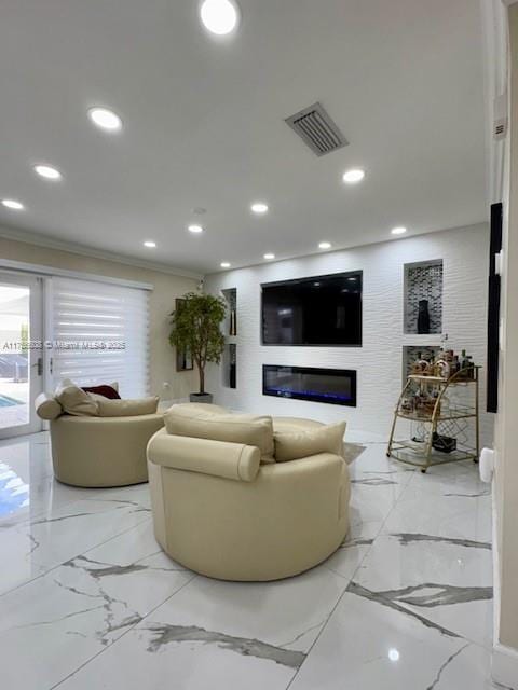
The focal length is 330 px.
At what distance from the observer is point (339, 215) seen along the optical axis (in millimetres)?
3420

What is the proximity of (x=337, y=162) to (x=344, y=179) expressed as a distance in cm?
29

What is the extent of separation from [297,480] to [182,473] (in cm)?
58

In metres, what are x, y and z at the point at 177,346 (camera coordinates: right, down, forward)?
(-1.39, 0.03, 5.73)

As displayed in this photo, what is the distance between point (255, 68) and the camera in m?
1.60

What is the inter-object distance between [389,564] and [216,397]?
470cm

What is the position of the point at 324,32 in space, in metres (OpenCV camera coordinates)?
(0.28, -1.33, 1.42)

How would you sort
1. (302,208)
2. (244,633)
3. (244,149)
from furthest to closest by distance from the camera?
(302,208), (244,149), (244,633)

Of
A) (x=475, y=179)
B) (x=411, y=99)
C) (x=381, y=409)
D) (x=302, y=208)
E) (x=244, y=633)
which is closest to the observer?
(x=244, y=633)

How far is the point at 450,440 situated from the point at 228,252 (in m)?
3.67

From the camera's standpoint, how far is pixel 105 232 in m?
4.01

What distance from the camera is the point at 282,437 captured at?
6.03ft

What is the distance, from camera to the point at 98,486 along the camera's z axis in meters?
2.78

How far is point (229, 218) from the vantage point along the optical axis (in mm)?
3504

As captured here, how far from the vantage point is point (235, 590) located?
64.6 inches

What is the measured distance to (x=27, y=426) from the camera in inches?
171

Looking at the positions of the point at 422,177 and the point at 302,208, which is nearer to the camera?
the point at 422,177

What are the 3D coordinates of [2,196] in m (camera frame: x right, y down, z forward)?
(-2.36, -1.36, 3.08)

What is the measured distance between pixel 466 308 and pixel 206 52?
3532mm

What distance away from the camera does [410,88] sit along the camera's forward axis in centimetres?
173

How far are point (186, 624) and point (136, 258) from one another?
4.80 metres

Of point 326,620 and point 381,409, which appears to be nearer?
point 326,620
